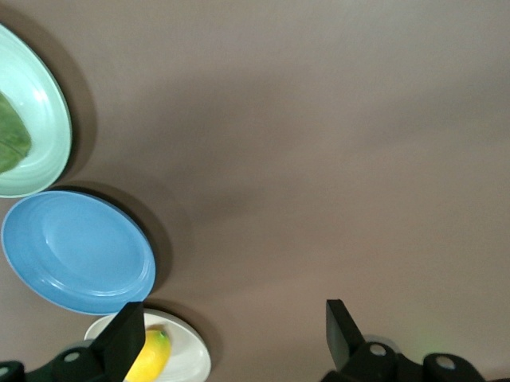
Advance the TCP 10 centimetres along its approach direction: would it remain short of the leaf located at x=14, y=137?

Yes.

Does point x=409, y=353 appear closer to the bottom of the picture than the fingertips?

Yes.

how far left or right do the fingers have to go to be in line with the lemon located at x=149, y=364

Left 13.9 centimetres.

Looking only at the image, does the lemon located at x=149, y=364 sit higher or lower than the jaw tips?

Lower.

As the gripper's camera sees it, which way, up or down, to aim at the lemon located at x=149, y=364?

Down.

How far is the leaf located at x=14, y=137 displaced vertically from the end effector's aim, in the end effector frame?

Up 9.9 centimetres.

